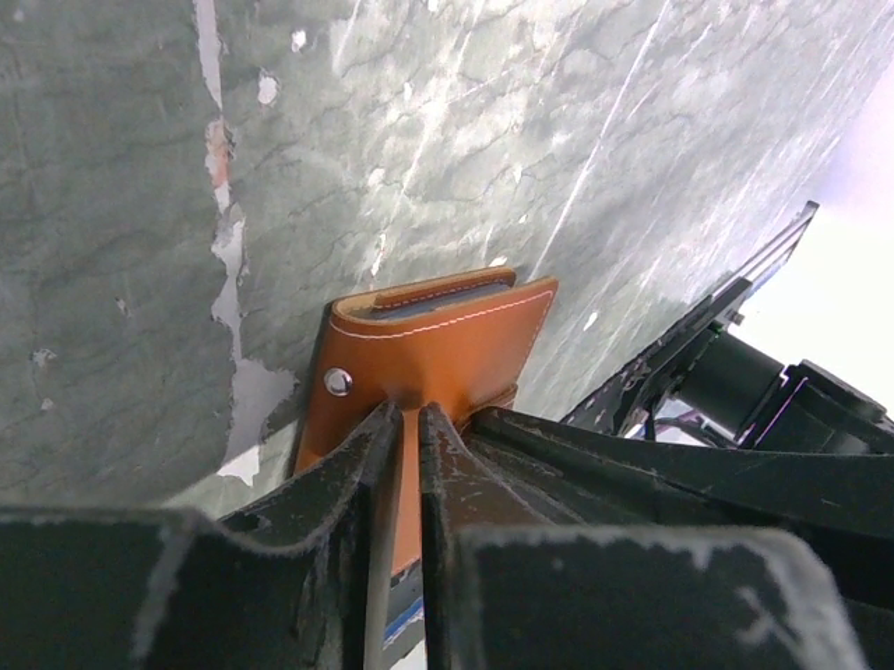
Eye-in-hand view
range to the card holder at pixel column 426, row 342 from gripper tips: 2 centimeters
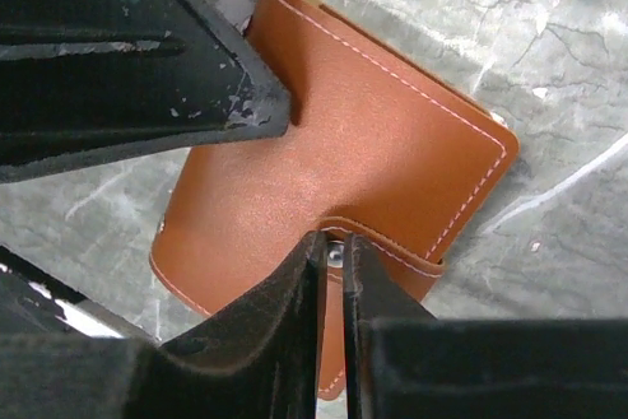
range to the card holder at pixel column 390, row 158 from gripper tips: 3 centimeters
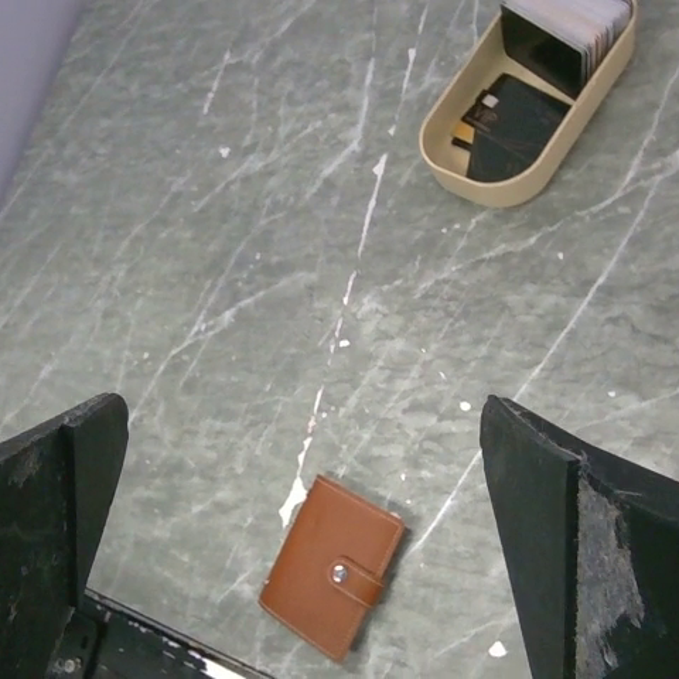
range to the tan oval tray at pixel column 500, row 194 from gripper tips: 36 centimeters
